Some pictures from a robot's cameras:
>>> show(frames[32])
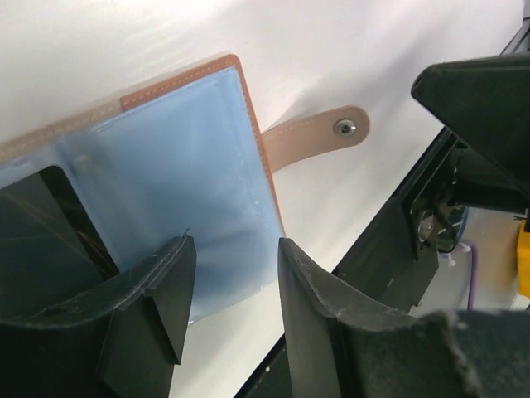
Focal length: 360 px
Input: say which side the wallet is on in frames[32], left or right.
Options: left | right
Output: left
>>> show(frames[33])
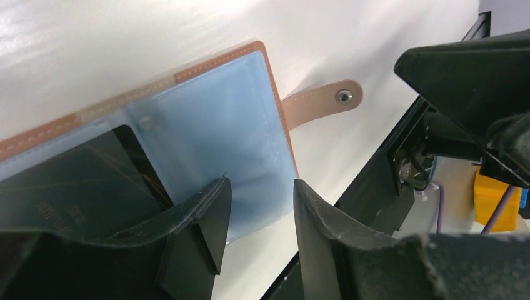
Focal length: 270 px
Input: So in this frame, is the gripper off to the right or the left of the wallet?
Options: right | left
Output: right
